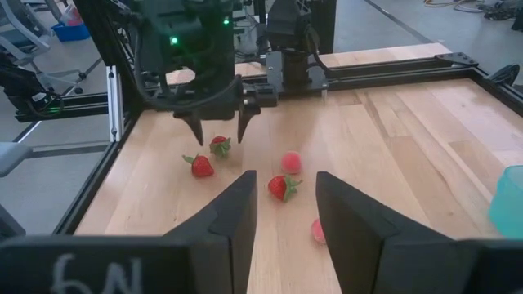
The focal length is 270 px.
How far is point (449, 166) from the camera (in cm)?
38.5
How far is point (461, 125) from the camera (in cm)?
44.7
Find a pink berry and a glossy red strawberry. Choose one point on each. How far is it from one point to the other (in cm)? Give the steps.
Pink berry: at (291, 160), depth ~ 39.8 cm
Glossy red strawberry: at (221, 144), depth ~ 43.7 cm
Difference in the image plane ~ 11.4 cm
Depth difference = 43.7 - 39.8 = 3.9 cm
Straight-line distance = sqrt(difference in the image plane**2 + depth difference**2) = sqrt(11.4**2 + 3.9**2) = 12.0 cm
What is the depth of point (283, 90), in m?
0.55
